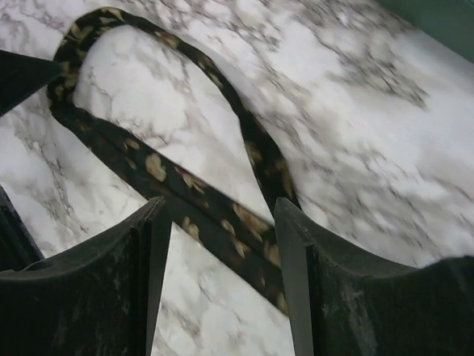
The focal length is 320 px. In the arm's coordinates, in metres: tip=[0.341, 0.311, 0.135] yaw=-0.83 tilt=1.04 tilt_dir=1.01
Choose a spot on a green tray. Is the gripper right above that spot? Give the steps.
Green tray: at (443, 0)
Where the gripper would land: (289, 202)
Gap right in the image: about 0.103 m
Gap up in the image: about 0.101 m
Image right, in the arm's axes = (cos(yaw), sin(yaw)) = (cos(-0.83), sin(-0.83)) = (0.675, -0.738)
Image up, in the arm's axes = (-sin(yaw), cos(yaw)) = (0.738, 0.675)
Move = gap right * image right + gap up * image up = 0.103 * (0.675, -0.738) + 0.101 * (0.738, 0.675) = (0.144, -0.008) m
New position = tip + move = (0.341, 0.311) + (0.144, -0.008) = (0.485, 0.303) m
Length of the move = sqrt(0.144^2 + (-0.008)^2) = 0.144 m
Lined up (within 0.02 m)? 0.144 >= 0.02, so no
